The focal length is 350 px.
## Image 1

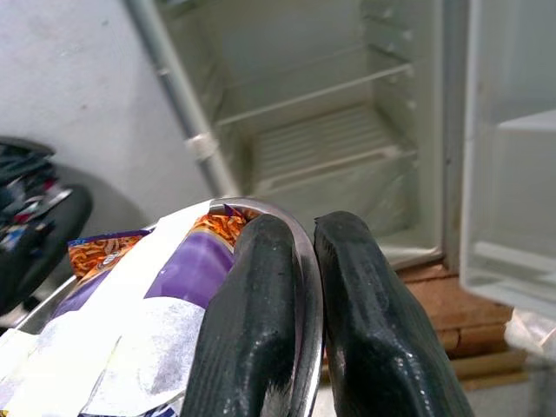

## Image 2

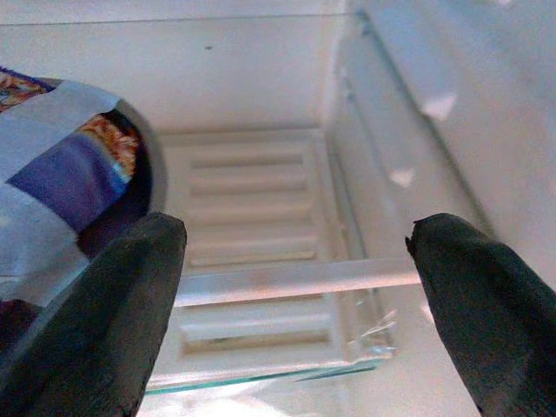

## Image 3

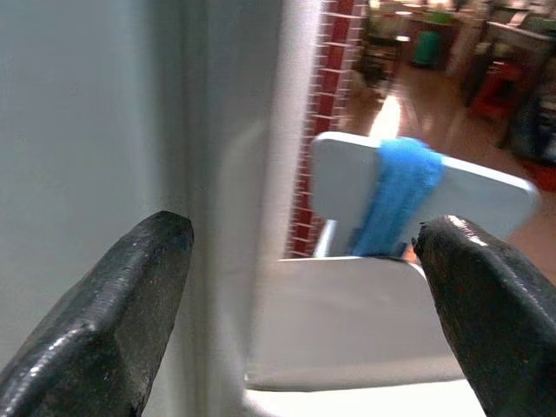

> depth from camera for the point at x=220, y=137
It's roughly 4.2 inches from the lens.
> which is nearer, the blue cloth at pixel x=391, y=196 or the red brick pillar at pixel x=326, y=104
The closer one is the blue cloth.
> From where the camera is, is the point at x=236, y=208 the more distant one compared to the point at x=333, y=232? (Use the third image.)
Nope.
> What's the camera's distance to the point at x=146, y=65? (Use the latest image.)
I'd estimate 3.5 inches.
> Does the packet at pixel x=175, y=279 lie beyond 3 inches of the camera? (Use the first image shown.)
Yep.
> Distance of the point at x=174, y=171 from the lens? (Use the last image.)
4.2 inches from the camera.
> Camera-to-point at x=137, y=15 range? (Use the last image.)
Around 3.3 inches.
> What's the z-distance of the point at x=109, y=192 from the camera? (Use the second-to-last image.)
6.1 inches from the camera.
